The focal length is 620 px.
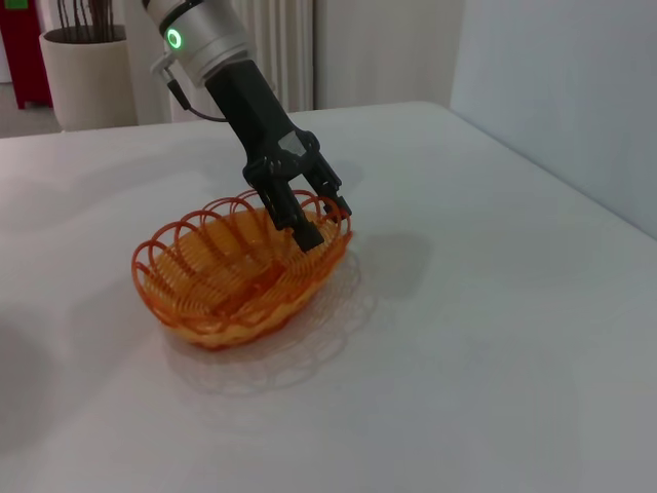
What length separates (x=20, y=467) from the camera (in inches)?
12.45

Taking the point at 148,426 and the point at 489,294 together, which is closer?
the point at 148,426

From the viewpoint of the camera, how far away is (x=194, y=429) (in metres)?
0.340

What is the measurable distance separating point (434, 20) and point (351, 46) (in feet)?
1.510

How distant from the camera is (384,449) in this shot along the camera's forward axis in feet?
1.084

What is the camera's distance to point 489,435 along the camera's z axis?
341 millimetres

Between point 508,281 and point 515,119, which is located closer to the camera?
point 508,281

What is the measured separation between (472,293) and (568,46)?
30.5cm

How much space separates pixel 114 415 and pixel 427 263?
0.845ft

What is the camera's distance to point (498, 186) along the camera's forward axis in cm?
62.5

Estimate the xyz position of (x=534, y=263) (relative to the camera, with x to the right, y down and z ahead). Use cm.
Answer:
(15.9, 1.2, 49.8)

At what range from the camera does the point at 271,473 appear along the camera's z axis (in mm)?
316

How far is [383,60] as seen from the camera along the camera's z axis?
1.474 metres

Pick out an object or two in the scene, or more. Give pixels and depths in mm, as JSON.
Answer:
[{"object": "pot", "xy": [87, 72], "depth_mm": 1847}, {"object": "basket", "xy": [226, 282], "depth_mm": 459}]

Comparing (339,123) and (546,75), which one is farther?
(339,123)

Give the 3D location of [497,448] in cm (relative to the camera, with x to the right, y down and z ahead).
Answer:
(8.6, 10.7, 33.3)

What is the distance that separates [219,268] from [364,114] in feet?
1.351

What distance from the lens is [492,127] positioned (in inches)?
29.65
